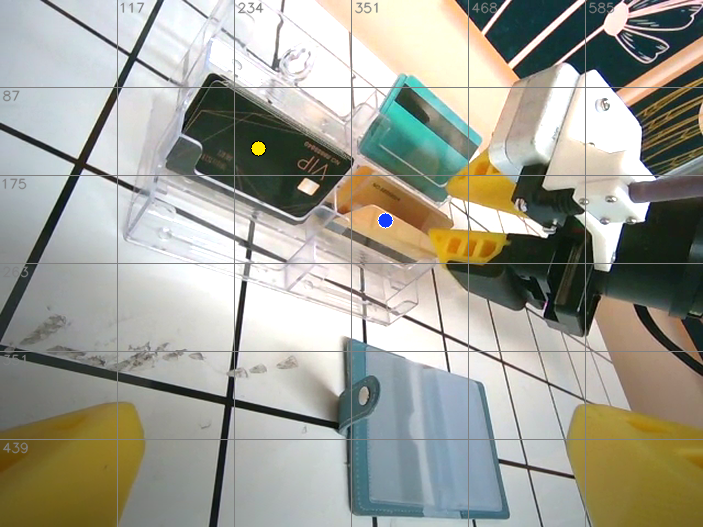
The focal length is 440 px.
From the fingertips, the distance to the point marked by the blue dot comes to 192 millimetres.
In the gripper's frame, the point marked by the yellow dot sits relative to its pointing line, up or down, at 26 millimetres up.
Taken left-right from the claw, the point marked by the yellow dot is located 50 millimetres left.
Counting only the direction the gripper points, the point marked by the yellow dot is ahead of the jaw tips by 161 millimetres.
